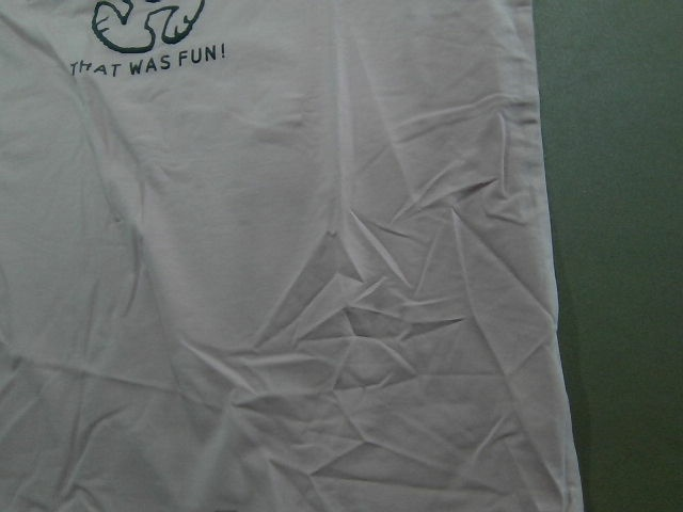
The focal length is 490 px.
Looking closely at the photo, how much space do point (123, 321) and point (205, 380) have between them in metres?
0.063

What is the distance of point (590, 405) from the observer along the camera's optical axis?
8.85 inches

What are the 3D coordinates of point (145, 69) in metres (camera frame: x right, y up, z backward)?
(-0.129, 0.120, -0.322)

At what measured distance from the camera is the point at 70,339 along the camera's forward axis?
0.952ft

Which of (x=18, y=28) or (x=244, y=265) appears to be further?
(x=18, y=28)

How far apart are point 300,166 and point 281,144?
0.019 meters

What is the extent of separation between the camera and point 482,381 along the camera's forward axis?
9.28 inches

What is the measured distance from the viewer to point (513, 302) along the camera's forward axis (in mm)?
239

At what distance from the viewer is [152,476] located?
0.858 ft

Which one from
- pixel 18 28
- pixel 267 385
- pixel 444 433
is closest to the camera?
pixel 444 433

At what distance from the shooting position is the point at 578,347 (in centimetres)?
23.1

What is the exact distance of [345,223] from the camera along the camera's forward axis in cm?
26.9

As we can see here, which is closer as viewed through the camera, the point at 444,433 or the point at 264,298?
the point at 444,433

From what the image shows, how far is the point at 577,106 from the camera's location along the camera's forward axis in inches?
10.06

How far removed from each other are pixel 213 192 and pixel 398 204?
0.109m

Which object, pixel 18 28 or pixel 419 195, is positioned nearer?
pixel 419 195

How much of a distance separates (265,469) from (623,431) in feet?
0.558

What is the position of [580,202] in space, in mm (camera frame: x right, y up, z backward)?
(118, 26, -245)

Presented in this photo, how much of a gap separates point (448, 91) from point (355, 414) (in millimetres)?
180

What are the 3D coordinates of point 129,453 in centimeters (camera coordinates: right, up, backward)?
(-11.5, -10.8, -26.7)

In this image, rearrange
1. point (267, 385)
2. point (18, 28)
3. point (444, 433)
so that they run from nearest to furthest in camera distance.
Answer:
point (444, 433) < point (267, 385) < point (18, 28)

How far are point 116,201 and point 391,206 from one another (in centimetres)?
17.0

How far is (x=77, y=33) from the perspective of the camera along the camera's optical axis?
34.1cm
